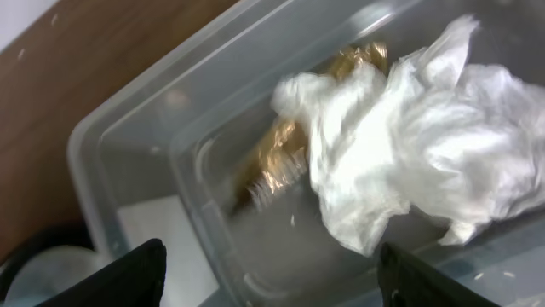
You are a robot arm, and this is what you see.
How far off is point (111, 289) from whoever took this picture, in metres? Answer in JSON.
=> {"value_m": 0.065}
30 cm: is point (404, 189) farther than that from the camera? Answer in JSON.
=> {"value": false}
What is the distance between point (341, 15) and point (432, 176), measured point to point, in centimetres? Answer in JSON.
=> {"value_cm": 12.3}
